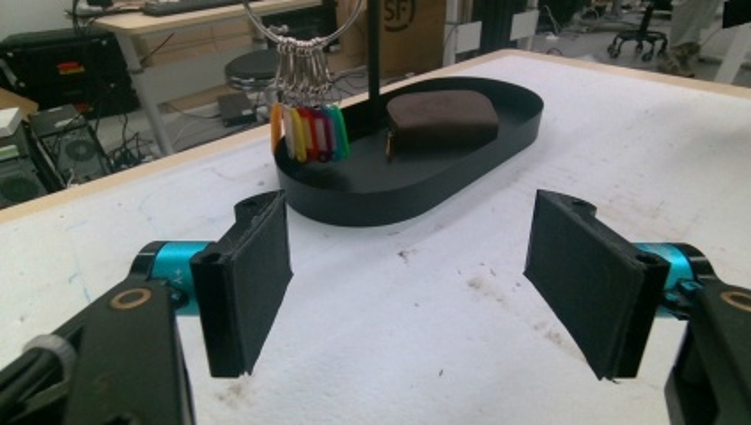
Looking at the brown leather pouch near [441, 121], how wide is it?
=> 10.3cm
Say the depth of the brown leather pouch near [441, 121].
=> 36.5cm
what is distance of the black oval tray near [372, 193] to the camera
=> 26.4cm
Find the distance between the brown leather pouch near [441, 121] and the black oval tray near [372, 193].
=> 14.2cm
